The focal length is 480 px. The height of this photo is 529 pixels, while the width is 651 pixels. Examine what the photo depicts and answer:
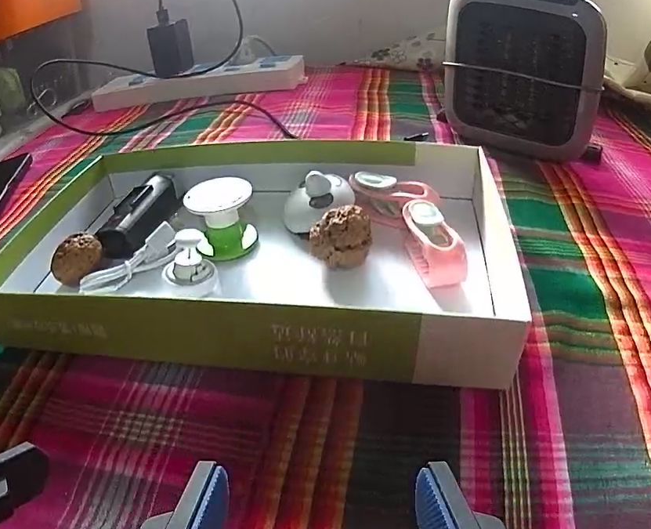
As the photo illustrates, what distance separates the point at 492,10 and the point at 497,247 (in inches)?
7.97

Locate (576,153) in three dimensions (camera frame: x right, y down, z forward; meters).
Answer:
(0.182, -0.088, 0.315)

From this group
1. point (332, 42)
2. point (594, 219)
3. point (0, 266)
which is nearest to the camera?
point (0, 266)

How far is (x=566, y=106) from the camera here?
29.8 cm

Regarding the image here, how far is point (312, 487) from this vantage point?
14.1cm

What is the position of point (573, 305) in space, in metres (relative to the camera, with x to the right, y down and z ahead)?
(0.116, 0.015, 0.205)

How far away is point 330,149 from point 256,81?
275mm

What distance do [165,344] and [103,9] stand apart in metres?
0.683

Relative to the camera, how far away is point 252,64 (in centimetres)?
52.1

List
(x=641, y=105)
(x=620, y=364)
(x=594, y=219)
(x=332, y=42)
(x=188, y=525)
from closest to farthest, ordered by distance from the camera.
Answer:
(x=188, y=525) < (x=620, y=364) < (x=594, y=219) < (x=641, y=105) < (x=332, y=42)

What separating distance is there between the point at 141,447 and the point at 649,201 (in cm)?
35.3

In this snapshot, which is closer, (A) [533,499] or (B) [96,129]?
(A) [533,499]

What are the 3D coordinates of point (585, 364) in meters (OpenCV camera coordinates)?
(0.108, 0.037, 0.176)

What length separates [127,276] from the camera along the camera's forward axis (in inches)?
9.16

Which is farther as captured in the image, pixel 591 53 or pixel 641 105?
pixel 641 105

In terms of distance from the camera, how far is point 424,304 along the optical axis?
0.676 ft

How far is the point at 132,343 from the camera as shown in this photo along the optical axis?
180 mm

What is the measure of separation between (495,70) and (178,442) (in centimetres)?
31.1

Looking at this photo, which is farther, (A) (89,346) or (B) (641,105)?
(B) (641,105)

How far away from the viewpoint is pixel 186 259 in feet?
0.688

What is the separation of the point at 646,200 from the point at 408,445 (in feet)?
0.904

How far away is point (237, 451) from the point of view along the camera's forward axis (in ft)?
0.500

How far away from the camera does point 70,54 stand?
0.630m
